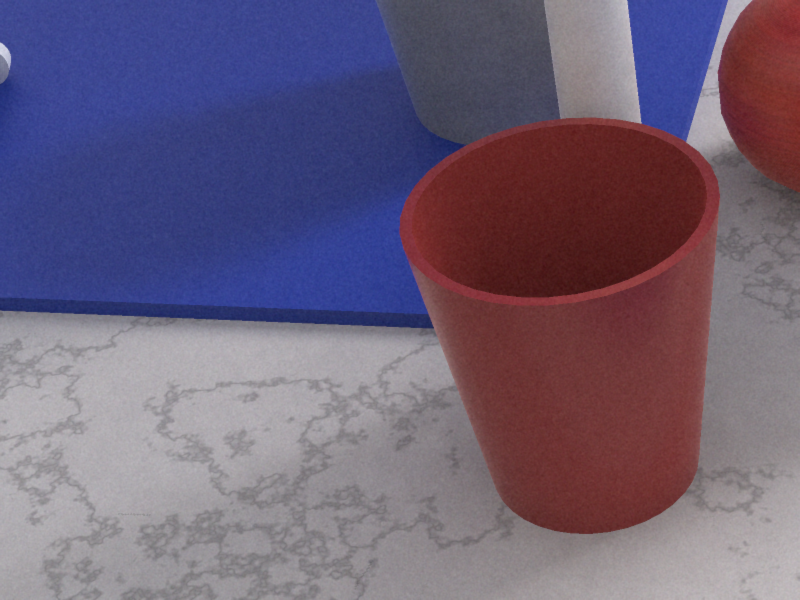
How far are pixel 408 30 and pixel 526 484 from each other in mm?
180

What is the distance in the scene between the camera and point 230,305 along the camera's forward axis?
65.4 cm

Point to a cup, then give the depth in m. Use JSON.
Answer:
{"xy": [585, 363], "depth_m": 0.517}

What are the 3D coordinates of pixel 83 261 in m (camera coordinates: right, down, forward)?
(-0.097, -0.012, 0.685)

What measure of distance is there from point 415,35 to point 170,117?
0.349 feet

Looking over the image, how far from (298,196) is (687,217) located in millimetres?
178

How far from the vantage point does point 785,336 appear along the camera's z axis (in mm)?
610

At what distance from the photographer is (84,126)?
749 mm

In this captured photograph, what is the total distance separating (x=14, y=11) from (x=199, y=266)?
0.195m

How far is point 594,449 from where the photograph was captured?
0.538 metres

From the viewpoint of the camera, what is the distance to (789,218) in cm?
65.3

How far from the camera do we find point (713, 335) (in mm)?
616

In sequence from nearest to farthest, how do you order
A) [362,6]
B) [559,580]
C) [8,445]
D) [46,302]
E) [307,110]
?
[559,580]
[8,445]
[46,302]
[307,110]
[362,6]

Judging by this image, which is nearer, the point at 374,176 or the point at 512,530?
the point at 512,530

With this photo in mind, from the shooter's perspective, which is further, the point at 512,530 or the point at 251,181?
the point at 251,181

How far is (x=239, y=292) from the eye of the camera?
0.659m

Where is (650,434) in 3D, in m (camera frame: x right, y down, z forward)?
(0.061, 0.033, 0.541)

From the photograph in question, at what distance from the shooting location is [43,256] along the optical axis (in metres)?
0.691
